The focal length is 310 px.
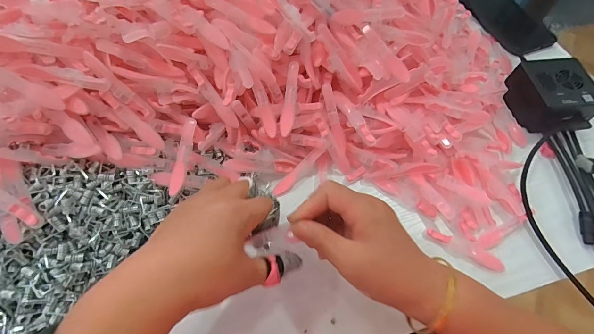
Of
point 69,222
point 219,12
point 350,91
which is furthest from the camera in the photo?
point 350,91

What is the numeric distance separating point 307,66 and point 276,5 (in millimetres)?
66

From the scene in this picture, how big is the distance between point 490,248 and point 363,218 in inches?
6.81

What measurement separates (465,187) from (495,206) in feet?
0.134

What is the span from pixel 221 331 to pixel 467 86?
37.4 centimetres

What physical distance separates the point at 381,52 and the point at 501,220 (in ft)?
0.722

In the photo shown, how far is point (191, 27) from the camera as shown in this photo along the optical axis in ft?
0.987

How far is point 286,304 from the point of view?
287 millimetres

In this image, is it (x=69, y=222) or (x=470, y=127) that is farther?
(x=470, y=127)

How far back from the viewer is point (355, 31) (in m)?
0.343

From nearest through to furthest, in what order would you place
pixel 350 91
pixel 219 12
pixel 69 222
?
pixel 69 222 < pixel 219 12 < pixel 350 91

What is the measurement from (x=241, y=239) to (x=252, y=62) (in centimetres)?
18.3

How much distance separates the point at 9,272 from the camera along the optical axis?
0.881ft

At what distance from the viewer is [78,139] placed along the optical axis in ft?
0.923

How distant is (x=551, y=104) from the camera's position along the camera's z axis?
34.6 cm

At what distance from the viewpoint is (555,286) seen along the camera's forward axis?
3.324ft

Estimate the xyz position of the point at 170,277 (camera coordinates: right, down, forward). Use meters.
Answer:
(-0.078, 0.068, 0.191)

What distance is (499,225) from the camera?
12.81 inches

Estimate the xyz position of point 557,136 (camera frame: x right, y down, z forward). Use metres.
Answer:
(0.312, -0.036, 0.369)

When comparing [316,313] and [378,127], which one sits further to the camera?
[378,127]

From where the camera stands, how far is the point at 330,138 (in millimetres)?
338

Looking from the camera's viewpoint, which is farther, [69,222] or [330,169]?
[330,169]

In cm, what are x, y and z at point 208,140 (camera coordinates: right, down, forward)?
(-9.3, -2.8, 32.5)
